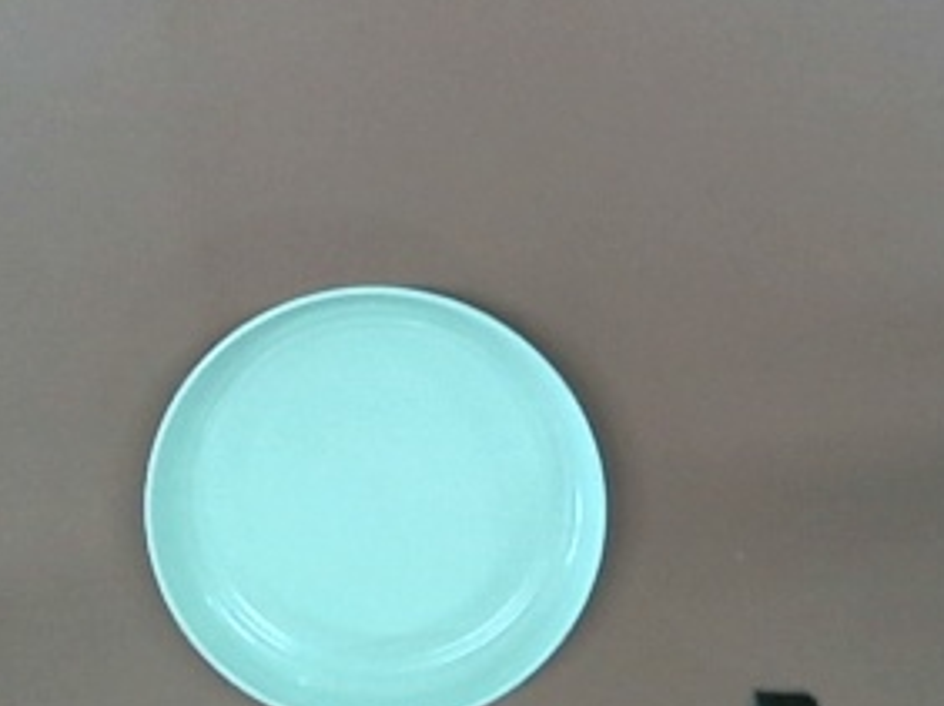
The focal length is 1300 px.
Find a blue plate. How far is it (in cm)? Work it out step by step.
Location: (376, 470)
Edges: (145, 508), (604, 508)
Apparent span = 604 - 145 = 459 px
Actual span: about 19.7 cm
Depth = focal length * actual span / apparent span = 1300 * 19.7 / 459 = 55.8 cm
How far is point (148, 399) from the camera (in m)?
0.572
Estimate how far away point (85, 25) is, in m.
0.551
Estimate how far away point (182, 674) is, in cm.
58.9
